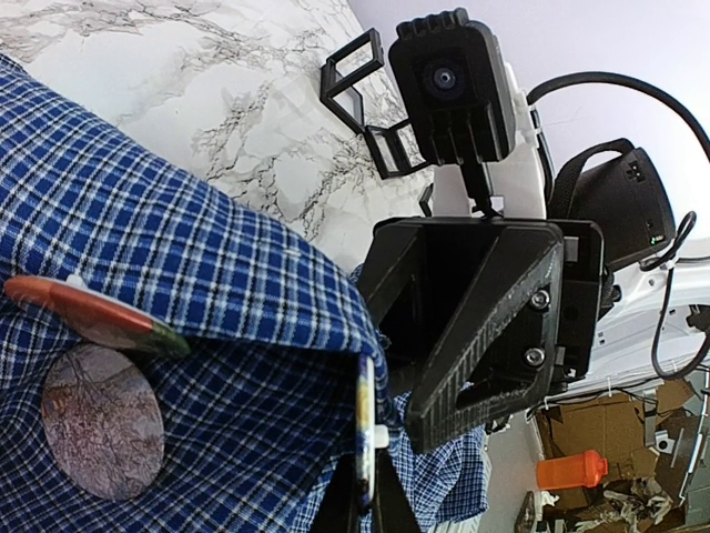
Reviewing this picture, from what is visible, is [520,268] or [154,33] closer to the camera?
[520,268]

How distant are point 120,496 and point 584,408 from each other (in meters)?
2.629

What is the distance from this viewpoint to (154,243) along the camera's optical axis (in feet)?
0.247

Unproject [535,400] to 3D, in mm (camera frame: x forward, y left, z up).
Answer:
(120, -62, -45)

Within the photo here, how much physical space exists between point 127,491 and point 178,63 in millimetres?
257

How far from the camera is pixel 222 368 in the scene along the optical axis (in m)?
0.112

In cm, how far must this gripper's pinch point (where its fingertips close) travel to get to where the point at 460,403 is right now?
3.1

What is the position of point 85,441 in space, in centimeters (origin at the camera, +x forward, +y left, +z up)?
(7.9, 7.8, -4.7)

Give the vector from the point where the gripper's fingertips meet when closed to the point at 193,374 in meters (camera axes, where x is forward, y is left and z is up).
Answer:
(0.018, 0.056, 0.020)

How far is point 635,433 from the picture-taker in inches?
78.06

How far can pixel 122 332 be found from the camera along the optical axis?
7.4 cm

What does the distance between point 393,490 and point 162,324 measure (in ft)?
0.200

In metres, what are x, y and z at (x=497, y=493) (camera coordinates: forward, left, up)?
(0.488, -0.210, -0.341)

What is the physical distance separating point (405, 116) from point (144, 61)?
474mm

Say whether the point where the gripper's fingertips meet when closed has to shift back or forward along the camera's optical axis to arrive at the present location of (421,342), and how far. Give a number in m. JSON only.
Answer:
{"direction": "forward", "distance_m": 0.055}

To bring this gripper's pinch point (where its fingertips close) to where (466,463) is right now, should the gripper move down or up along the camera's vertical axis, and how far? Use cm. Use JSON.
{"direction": "down", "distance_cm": 14.3}

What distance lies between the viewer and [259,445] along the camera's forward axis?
0.332 ft

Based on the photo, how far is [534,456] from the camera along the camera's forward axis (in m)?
0.738

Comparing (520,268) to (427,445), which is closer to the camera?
(427,445)

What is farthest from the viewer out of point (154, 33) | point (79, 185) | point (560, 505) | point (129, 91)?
point (560, 505)

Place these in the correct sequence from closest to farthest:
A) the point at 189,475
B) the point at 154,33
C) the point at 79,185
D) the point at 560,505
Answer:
the point at 79,185 < the point at 189,475 < the point at 154,33 < the point at 560,505

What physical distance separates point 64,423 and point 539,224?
0.542ft

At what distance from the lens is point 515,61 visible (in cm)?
53.4

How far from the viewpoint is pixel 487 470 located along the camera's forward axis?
1.541ft

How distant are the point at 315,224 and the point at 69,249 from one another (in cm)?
24.0

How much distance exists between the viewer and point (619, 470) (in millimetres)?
2125
